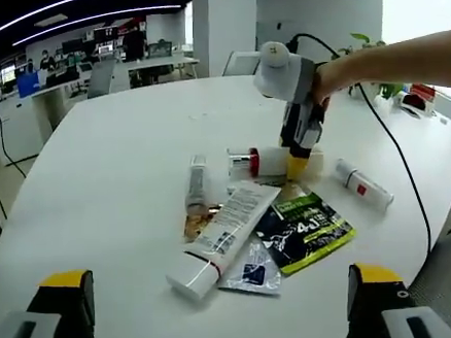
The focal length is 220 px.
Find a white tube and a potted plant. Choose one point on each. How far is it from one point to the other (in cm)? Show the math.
White tube: at (206, 258), depth ≈ 19.3 cm
Potted plant: at (388, 90), depth ≈ 77.3 cm
Difference across the image ≈ 94.8 cm
Depth difference = 77.3 - 19.3 = 58.0 cm
Total distance = √(difference across the image² + depth difference²) = √(94.8² + 58.0²) = 111.1 cm
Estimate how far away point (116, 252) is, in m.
0.225
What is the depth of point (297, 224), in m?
0.255
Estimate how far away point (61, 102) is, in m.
2.101
